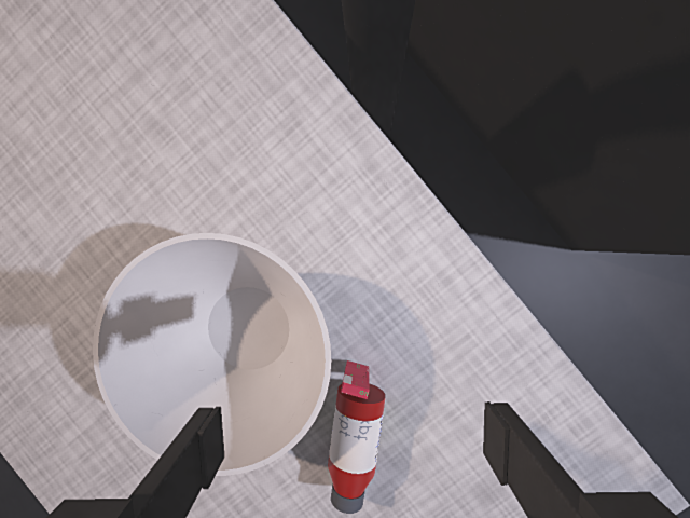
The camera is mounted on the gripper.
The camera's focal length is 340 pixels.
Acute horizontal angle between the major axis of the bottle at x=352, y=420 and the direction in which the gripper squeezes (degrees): 81
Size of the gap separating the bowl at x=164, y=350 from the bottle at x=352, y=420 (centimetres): 3.3
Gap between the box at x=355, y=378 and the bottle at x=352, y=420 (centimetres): 0.8
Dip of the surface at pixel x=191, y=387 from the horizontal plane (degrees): 57
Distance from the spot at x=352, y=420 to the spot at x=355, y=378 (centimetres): 3.4
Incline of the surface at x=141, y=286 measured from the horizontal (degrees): 66
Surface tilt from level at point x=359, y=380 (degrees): 90
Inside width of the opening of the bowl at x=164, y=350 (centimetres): 17.0
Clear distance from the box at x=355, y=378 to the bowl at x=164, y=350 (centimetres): 2.1
